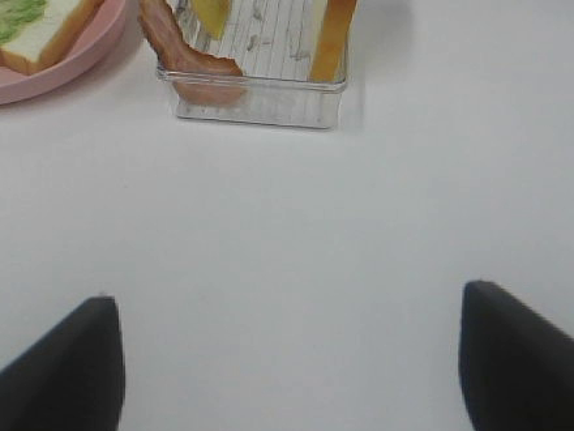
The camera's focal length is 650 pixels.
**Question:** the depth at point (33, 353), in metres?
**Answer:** Roughly 0.096 m from the viewpoint.

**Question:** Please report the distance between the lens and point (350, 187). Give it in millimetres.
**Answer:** The camera is 438 mm from point (350, 187).

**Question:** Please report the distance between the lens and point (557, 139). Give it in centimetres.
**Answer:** Maybe 46.3 cm.

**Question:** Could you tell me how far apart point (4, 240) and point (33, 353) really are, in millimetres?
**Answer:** roughly 346 mm

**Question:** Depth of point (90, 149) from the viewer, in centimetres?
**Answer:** Estimated at 45.6 cm.

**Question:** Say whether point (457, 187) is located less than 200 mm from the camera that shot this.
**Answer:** no

